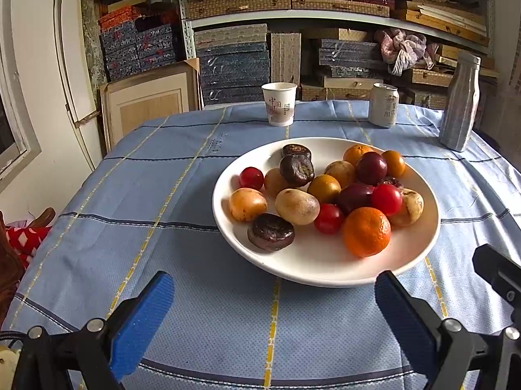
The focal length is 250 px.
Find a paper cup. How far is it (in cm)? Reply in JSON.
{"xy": [280, 103], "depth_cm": 45.8}
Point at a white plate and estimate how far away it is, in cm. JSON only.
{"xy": [318, 265], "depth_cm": 21.6}
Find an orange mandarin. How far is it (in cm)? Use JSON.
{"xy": [367, 231], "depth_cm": 20.0}
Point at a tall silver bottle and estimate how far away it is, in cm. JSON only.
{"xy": [459, 101], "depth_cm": 35.2}
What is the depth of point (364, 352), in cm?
15.8
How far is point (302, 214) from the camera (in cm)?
21.6
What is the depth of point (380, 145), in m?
0.416
